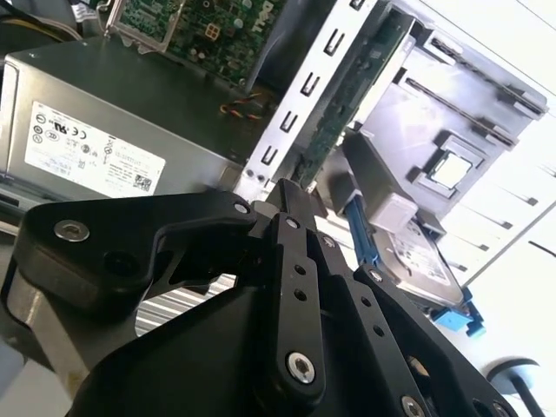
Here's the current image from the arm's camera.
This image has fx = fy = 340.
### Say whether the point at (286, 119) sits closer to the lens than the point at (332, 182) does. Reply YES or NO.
YES

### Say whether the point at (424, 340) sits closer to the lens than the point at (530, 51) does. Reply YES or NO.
YES

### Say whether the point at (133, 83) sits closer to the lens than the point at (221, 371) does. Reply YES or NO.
NO

